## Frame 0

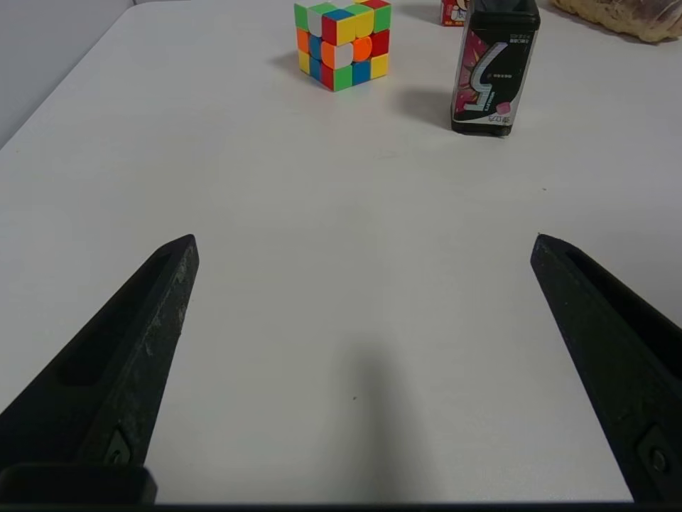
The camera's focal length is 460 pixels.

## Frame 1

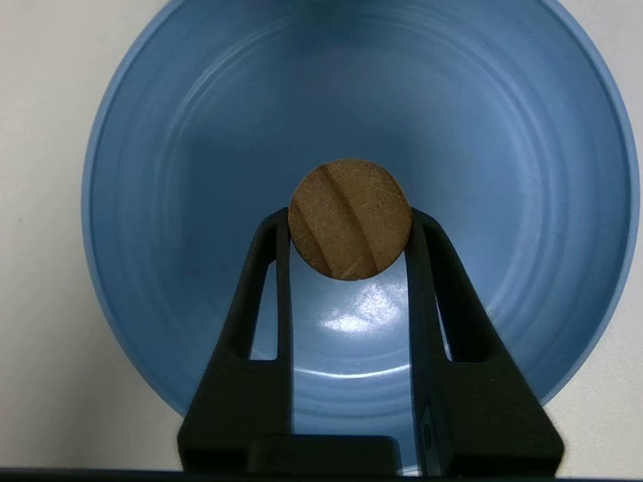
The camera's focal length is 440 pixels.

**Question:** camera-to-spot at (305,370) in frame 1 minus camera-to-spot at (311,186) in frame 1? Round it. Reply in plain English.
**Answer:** The depth gap between the spot at (311,186) in frame 1 and the farther spot at (305,370) in frame 1 is 8 cm.

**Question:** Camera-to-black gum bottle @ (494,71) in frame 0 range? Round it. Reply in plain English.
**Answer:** The black gum bottle @ (494,71) in frame 0 sits 28 cm from the camera.

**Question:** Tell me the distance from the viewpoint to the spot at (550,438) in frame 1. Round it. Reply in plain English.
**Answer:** From the look of it, the spot at (550,438) in frame 1 is 7 cm from the camera.

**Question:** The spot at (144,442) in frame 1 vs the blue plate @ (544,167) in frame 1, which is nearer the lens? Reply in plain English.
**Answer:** Of the spot at (144,442) in frame 1 and the blue plate @ (544,167) in frame 1, the lower depth value goes to the blue plate @ (544,167) in frame 1.

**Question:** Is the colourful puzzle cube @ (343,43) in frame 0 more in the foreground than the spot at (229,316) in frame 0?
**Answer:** no

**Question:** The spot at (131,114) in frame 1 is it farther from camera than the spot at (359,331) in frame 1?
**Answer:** no

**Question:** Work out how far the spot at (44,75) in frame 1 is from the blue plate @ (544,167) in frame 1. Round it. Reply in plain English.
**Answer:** The segment joining the spot at (44,75) in frame 1 and the blue plate @ (544,167) in frame 1 has a length of 21 cm.

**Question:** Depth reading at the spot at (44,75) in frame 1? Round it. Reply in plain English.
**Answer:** The camera sees the spot at (44,75) in frame 1 at a depth of 17 cm.

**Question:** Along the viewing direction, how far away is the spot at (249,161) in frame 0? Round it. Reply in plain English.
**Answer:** In camera coordinates, the spot at (249,161) in frame 0 has a depth of 30 cm.

